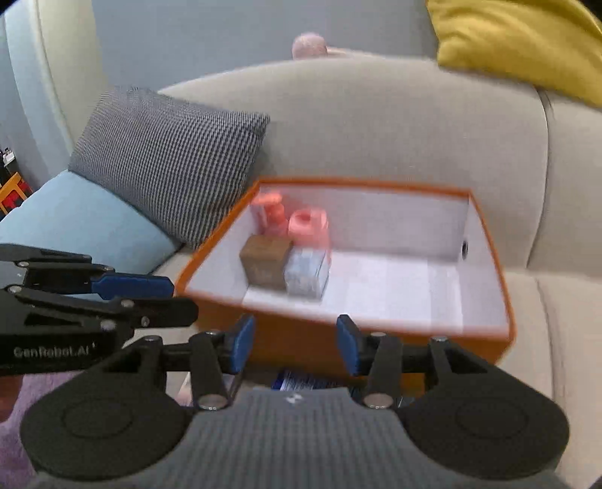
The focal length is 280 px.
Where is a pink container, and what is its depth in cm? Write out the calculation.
Location: (308, 225)
Edges: (290, 238), (328, 233)
Apparent size = √((328 - 290)² + (238 - 233)²) = 38 px
Real size ≈ 5.0 cm
Distance = focal length × real size / apparent size = 280 × 5.0 / 38 = 36.8 cm
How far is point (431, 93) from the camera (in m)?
0.33
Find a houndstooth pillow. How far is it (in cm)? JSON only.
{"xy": [178, 160], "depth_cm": 38.8}
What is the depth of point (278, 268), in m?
0.33
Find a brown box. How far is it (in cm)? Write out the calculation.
Location: (264, 255)
Edges: (260, 286), (267, 236)
Apparent size = √((267 - 260)² + (286 - 236)²) = 50 px
Real size ≈ 6.4 cm
Distance = focal length × real size / apparent size = 280 × 6.4 / 50 = 35.8 cm
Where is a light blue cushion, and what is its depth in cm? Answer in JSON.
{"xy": [72, 214], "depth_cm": 35.7}
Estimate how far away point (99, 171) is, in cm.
42.5
